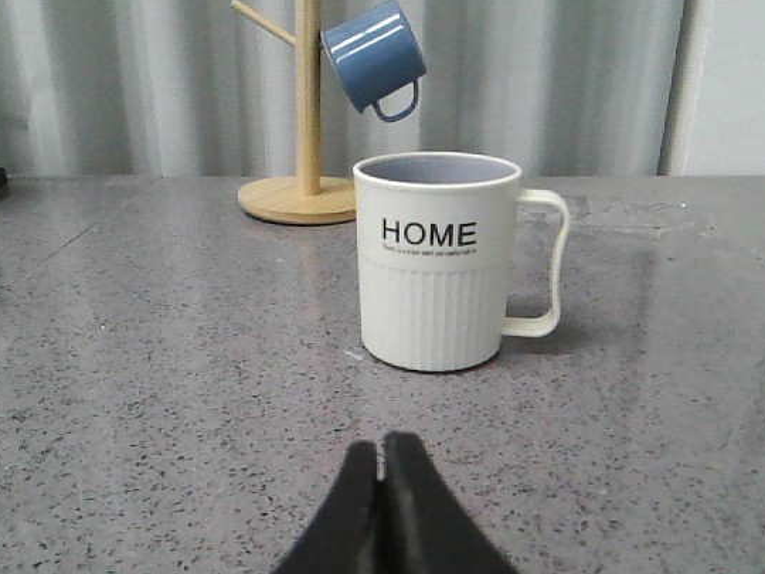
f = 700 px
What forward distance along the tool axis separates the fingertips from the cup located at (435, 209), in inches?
8.2in.

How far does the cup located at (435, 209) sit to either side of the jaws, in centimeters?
Right: 2.4cm.

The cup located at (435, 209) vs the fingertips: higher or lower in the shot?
Higher.

